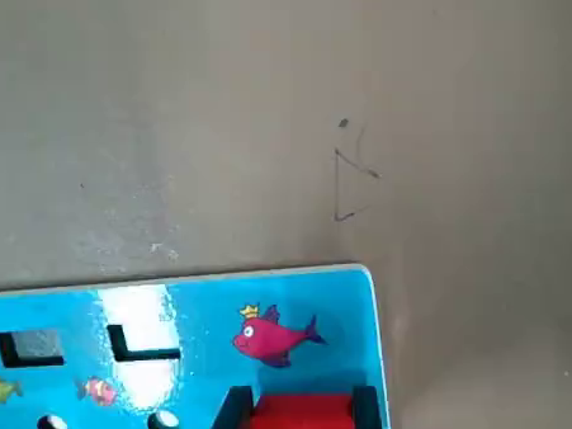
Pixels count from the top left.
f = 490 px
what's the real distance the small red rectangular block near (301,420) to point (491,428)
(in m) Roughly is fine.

0.07 metres

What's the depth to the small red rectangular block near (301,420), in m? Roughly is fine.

0.15 metres

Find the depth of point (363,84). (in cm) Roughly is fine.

15 centimetres

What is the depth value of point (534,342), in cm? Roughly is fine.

15 centimetres

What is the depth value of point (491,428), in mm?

156 millimetres

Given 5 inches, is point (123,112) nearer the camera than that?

No

